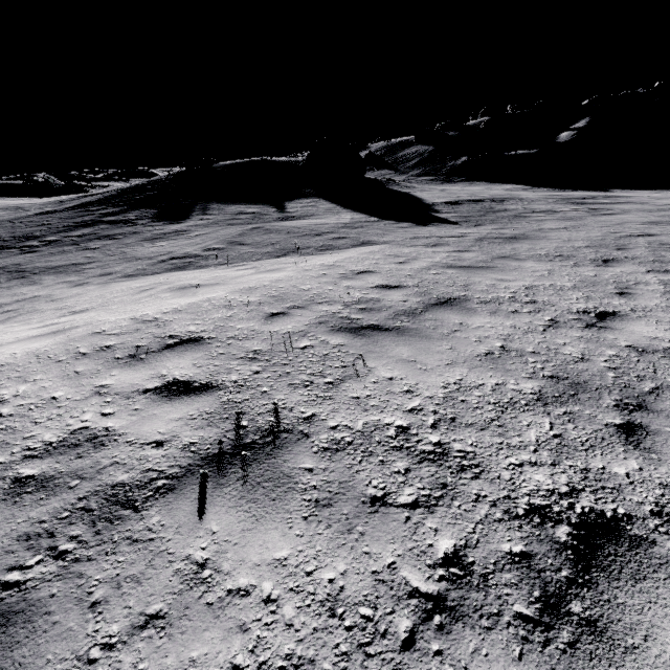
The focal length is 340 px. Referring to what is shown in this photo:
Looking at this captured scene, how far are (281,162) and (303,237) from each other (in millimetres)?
21405

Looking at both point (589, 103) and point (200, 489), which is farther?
point (589, 103)

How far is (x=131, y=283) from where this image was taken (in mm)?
8570

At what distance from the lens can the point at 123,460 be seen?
238cm

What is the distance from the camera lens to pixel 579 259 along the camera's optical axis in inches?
320

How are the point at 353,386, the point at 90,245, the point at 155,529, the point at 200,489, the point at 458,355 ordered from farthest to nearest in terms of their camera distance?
the point at 90,245 → the point at 458,355 → the point at 353,386 → the point at 200,489 → the point at 155,529

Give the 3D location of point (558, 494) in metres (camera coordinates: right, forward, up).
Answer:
(1.46, 2.19, -1.04)

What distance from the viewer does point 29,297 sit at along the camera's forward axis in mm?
9180

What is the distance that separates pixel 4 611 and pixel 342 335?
3506 millimetres

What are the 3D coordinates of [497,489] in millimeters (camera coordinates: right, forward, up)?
(1077, 2217, -1022)

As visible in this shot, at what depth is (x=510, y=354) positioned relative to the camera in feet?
12.9

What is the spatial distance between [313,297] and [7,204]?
4947cm

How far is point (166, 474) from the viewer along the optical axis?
2270 mm

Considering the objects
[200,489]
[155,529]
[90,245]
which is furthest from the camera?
[90,245]

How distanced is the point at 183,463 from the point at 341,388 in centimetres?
150

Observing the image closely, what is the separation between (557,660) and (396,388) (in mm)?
2070

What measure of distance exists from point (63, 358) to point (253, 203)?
18965 millimetres

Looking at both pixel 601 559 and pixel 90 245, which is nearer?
pixel 601 559

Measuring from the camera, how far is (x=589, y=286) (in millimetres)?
6191

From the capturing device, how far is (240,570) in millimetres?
1720

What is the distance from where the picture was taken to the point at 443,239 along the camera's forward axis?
10711 millimetres

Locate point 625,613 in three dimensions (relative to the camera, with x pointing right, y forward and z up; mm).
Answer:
(1374, 1584, -1319)
